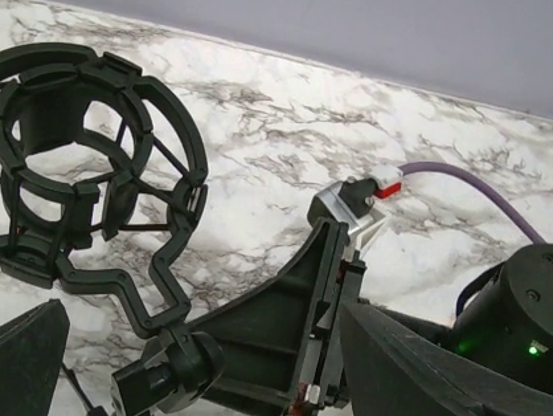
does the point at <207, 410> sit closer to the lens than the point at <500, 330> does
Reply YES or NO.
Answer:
NO
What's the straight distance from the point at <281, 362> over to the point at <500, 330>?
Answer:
That's roughly 10.4 cm.
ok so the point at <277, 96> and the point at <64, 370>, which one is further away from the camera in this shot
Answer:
The point at <277, 96> is deeper.
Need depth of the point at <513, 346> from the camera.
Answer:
It's about 23.3 cm away.
